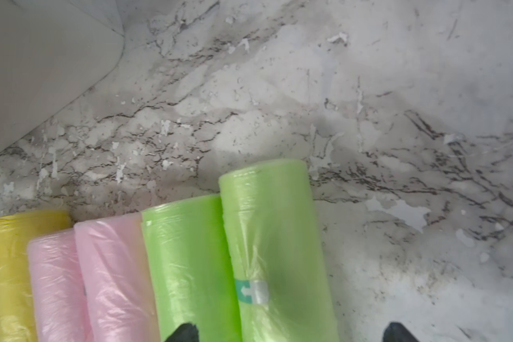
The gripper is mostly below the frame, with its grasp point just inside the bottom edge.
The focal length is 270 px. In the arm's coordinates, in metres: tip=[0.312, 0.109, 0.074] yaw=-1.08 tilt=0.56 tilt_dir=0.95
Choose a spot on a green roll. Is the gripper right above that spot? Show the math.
Green roll: pixel (290, 335)
Spot straight below the gripper: (300, 310)
Offset right in the image ≈ -0.004 m
Offset up in the image ≈ -0.010 m
Image right, in the arm's axes = (cos(yaw), sin(yaw)) = (cos(-1.08), sin(-1.08)) = (0.471, -0.882)
Image up, in the arm's axes = (-sin(yaw), cos(yaw)) = (0.882, 0.471)
Move = offset right × image right + offset up × image up = -0.004 × (0.471, -0.882) + (-0.010) × (0.882, 0.471) = (-0.011, -0.001) m
New position = tip + move = (0.312, 0.109) + (-0.011, -0.001) = (0.301, 0.108) m
Length of the move = √((-0.011)² + (-0.001)²) = 0.011 m
Lined up (within 0.02 m)? 0.011 < 0.02, so yes
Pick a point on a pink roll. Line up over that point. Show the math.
Pink roll: pixel (61, 313)
Spot straight below the gripper: (300, 310)
Offset right in the image ≈ -0.149 m
Offset up in the image ≈ -0.019 m
Image right, in the arm's axes = (cos(yaw), sin(yaw)) = (cos(-1.08), sin(-1.08)) = (0.471, -0.882)
Image up, in the arm's axes = (-sin(yaw), cos(yaw)) = (0.882, 0.471)
Move = offset right × image right + offset up × image up = -0.149 × (0.471, -0.882) + (-0.019) × (0.882, 0.471) = (-0.087, 0.122) m
New position = tip + move = (0.312, 0.109) + (-0.087, 0.122) = (0.225, 0.231) m
Length of the move = √((-0.087)² + 0.122²) = 0.150 m
Lined up already (within 0.02 m)? 0.150 ≥ 0.02, so no
